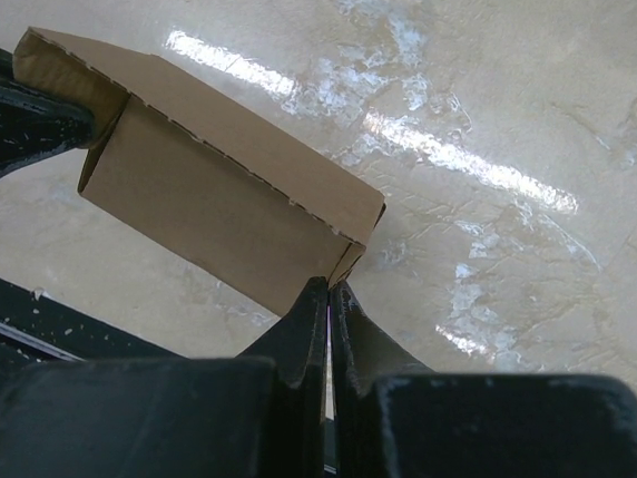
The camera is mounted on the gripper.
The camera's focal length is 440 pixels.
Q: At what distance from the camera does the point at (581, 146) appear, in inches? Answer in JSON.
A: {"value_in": 10.0}
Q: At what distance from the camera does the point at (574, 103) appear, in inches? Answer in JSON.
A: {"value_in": 9.9}
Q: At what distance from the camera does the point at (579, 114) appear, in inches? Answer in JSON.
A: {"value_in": 9.9}
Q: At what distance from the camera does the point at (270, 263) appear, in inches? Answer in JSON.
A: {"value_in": 6.8}
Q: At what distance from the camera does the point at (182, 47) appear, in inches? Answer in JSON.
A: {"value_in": 10.6}
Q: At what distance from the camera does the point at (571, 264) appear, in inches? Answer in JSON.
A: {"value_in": 10.3}
